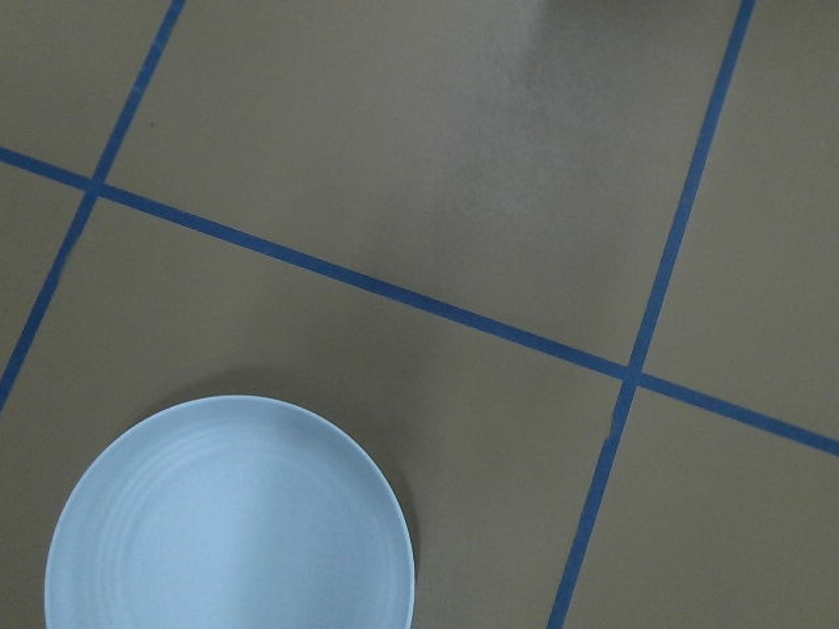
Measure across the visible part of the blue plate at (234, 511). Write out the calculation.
Physical span ≈ 21.5 cm
Opposite edges: (63, 512), (400, 512)
Span in pixels = 400 - 63 = 337 px
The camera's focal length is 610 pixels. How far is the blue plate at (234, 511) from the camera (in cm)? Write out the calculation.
Depth = focal length · physical span / span in pixels = 610 · 21.5 / 337 = 38.9 cm
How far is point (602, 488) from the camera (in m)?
0.408
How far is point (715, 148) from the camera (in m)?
0.440
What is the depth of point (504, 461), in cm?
41.1
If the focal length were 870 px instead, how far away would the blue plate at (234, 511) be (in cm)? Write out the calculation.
Depth = focal length · physical span / span in pixels = 870 · 21.5 / 337 = 55.5 cm
